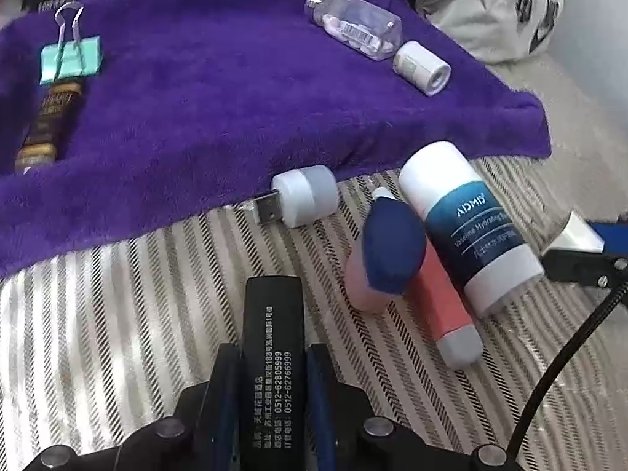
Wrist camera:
Prompt: In the wrist camera image, does the black bar @ 270,373 need to be moved right or left to be at the dark gold-trimmed tube @ 49,124?
Response: left

Prompt: Destination is the purple towel @ 216,103. Moving the white-and-blue balm stick @ 471,225 there: closer to the camera or farther from the camera?
Response: farther

Prompt: The black bar @ 270,373 is the target. Which way does the blue-capped pink tube @ 401,263 have to move in the image to reach it, right or left?
Response: left

